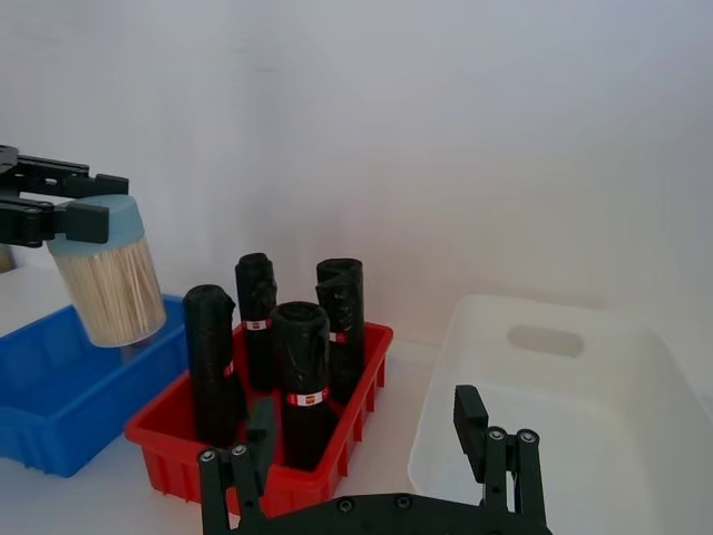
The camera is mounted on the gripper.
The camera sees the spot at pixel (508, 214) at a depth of 51 cm.
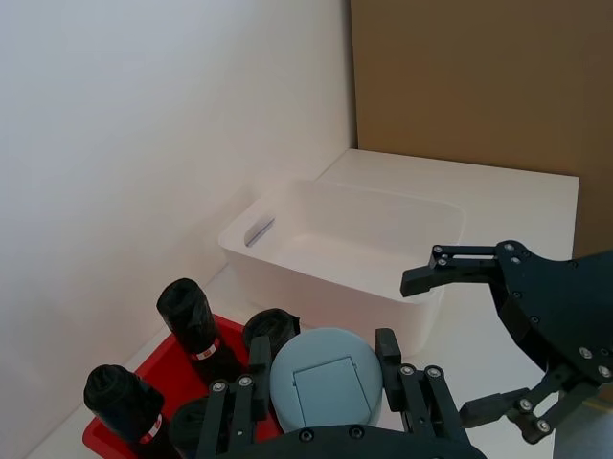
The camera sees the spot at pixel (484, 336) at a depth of 48 cm.
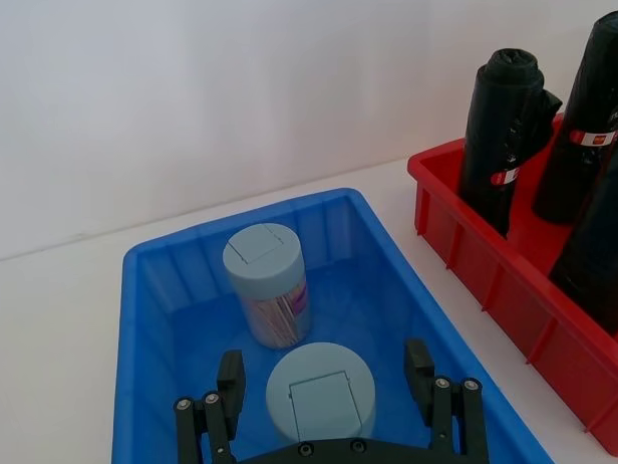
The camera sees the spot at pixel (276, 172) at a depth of 41 cm.
